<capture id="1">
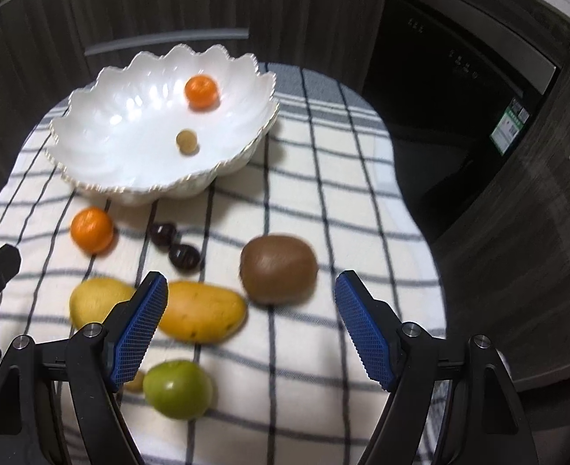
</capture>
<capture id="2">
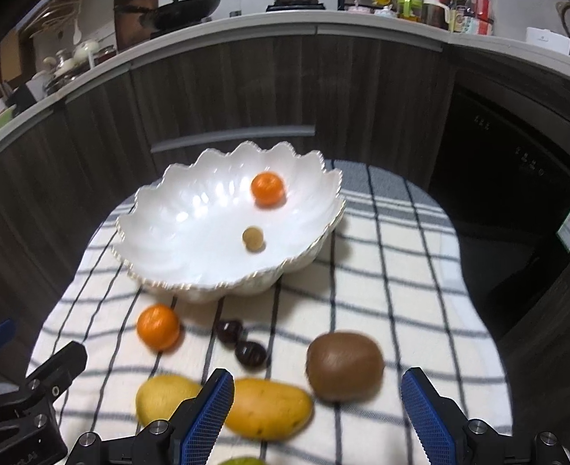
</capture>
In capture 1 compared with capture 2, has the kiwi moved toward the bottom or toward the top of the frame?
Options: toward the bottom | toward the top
toward the top

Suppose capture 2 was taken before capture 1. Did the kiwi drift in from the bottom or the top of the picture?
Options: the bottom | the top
the bottom

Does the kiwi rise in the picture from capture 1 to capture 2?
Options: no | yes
no

